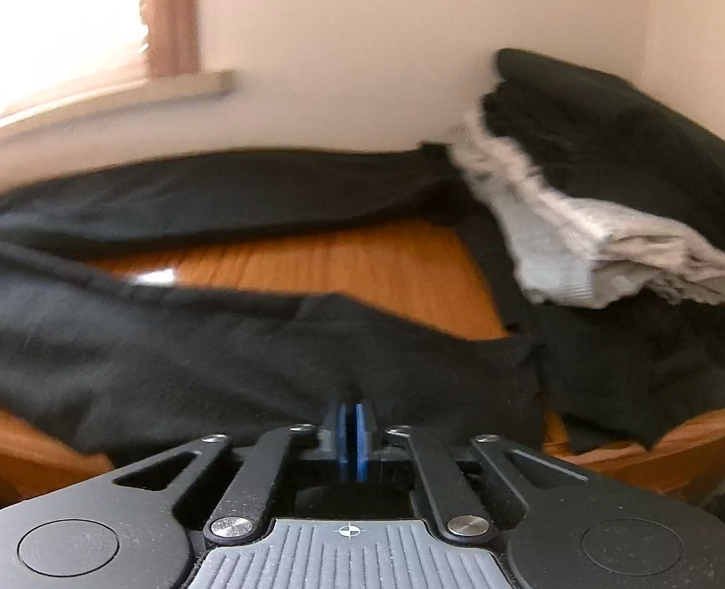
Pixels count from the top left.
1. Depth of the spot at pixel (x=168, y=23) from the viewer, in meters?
Roughly 0.372 m.
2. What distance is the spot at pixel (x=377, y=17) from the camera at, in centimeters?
Roughly 40.1 cm.
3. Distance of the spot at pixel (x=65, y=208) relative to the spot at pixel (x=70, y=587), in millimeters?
Roughly 440 mm.
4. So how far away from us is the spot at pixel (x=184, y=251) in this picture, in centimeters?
Roughly 28.9 cm.
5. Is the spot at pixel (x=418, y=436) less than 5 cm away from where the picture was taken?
No.
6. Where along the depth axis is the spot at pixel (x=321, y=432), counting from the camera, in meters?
Roughly 0.097 m.
